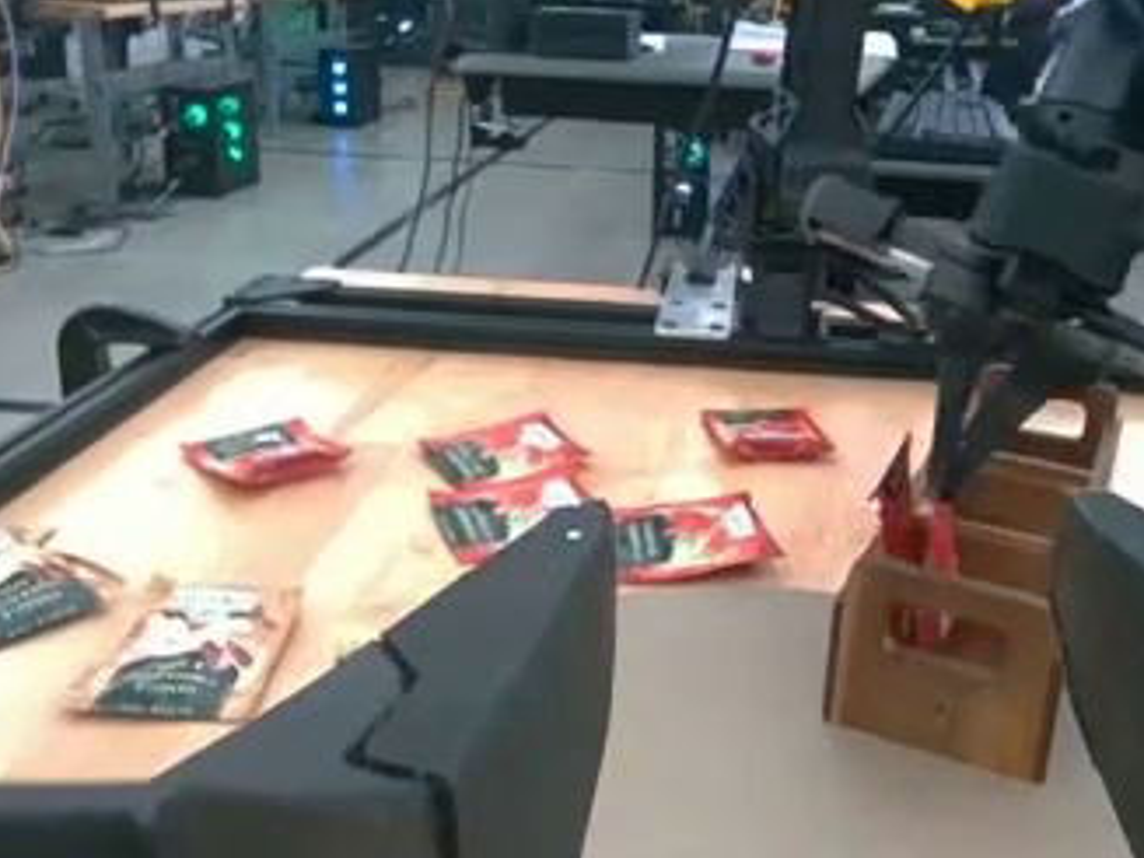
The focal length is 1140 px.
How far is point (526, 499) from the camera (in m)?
0.558
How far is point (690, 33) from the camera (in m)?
1.533
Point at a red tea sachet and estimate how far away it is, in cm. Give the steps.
Location: (519, 450)
Opposite edges: (432, 463), (566, 438)
Size in pixels = √((566 - 432)² + (463 - 438)²) = 136 px
Real size ≈ 7.4 cm
Depth = focal length · real size / size in pixels = 1140 · 7.4 / 136 = 62.0 cm
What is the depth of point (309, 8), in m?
5.068
